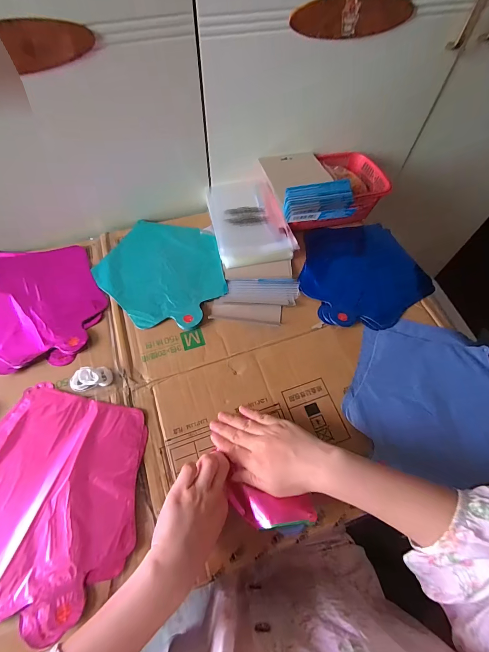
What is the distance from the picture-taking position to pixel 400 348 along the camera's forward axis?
19.15 inches

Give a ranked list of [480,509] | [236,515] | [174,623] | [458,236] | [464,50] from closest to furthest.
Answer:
1. [480,509]
2. [236,515]
3. [174,623]
4. [464,50]
5. [458,236]

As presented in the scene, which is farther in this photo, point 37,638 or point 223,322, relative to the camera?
point 223,322

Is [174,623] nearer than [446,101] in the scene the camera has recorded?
Yes

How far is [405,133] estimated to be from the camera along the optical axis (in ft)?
2.222

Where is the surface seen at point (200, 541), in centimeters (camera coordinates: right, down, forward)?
(-4.5, 22.2, 31.7)

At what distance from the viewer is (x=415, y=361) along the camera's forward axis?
0.480 meters

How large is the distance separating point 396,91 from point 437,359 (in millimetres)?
538

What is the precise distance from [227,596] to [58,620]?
0.176 metres

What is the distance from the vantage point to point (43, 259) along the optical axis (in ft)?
1.904

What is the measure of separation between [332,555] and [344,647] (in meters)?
0.225

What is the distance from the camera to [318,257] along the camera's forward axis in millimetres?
583

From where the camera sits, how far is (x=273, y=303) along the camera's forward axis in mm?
520

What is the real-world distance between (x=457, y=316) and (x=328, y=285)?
74.5 cm

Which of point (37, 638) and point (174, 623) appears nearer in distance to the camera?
point (37, 638)

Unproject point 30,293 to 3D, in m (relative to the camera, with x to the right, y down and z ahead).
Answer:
(-0.366, -0.056, 0.527)

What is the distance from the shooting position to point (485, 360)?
48.1 cm

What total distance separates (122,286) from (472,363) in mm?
587

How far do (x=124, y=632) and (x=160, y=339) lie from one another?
0.329 m

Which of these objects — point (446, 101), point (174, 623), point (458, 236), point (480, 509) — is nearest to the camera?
point (480, 509)

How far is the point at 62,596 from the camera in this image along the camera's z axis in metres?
0.326

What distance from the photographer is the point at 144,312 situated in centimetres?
50.7

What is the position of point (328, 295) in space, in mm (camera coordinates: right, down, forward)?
(146, -53, 532)
